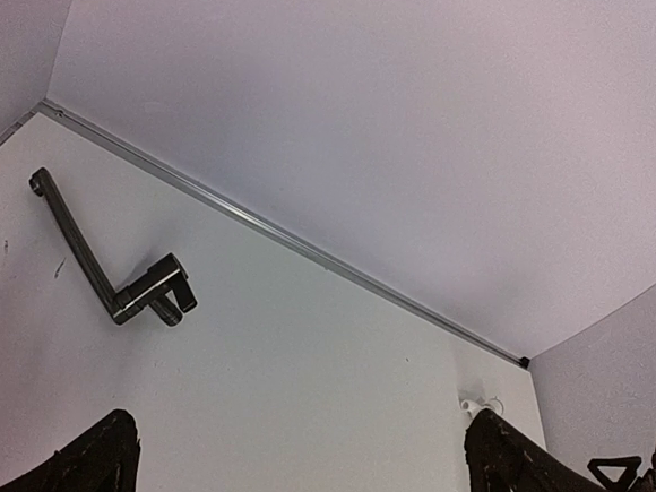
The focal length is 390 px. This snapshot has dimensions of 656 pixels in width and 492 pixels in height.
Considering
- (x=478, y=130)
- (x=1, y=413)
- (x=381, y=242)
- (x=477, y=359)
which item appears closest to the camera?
(x=1, y=413)

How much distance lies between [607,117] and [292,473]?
606 millimetres

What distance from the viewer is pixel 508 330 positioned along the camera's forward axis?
0.781 metres

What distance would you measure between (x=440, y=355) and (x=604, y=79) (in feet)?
1.661

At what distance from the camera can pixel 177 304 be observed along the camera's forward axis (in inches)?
15.22

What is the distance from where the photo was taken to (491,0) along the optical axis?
345mm

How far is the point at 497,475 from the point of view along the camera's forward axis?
0.081 meters

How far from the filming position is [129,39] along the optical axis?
1.249ft

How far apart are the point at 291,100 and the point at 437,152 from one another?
20.2cm

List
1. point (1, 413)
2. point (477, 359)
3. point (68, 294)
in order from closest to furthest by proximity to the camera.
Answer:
point (1, 413) → point (68, 294) → point (477, 359)

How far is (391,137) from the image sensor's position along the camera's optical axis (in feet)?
1.565

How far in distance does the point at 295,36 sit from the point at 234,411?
40.9cm

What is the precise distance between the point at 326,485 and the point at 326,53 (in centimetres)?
48.3

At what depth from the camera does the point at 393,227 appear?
1.917 feet

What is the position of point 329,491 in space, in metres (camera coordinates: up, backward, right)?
(-0.269, -0.364, 0.005)

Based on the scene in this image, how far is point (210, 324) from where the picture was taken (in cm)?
40.1

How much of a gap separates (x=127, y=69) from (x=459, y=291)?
2.135 feet

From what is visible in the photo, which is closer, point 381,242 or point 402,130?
point 402,130

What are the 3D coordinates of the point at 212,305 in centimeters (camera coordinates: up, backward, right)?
(-6.8, -41.6, -13.0)

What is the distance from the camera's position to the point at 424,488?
1.450 ft

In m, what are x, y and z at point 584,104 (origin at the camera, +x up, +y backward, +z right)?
(0.188, -0.420, 0.351)

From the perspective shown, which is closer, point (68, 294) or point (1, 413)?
point (1, 413)

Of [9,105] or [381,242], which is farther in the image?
[381,242]
